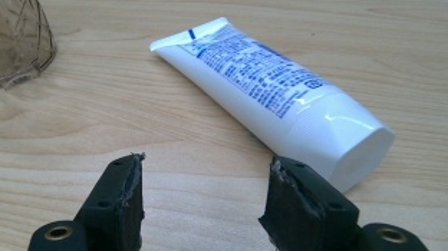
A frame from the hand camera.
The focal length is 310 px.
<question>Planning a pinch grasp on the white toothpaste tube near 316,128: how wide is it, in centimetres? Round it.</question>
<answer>4 cm</answer>
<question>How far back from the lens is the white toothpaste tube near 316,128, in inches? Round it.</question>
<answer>5 in</answer>
